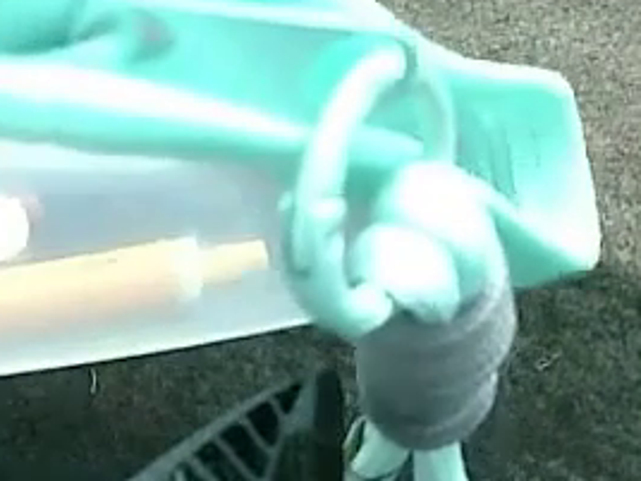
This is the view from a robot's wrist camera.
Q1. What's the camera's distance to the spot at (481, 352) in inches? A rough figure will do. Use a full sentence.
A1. The spot at (481, 352) lies at roughly 5 inches from the camera.

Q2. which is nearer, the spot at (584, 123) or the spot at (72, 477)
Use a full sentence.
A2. Between the spot at (584, 123) and the spot at (72, 477), the lens is nearest to the spot at (72, 477).

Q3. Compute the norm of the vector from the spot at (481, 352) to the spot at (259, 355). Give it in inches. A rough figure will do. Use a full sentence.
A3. The distance from the spot at (481, 352) to the spot at (259, 355) is 5 inches.

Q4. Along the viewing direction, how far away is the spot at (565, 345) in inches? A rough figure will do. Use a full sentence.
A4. From the lens, the spot at (565, 345) is about 9 inches away.

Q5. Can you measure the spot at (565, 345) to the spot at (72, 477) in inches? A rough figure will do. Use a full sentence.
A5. The 3D distance between the spot at (565, 345) and the spot at (72, 477) comes to 4 inches.

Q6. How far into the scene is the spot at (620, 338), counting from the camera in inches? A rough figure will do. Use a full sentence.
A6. In this image, the depth of the spot at (620, 338) is roughly 9 inches.

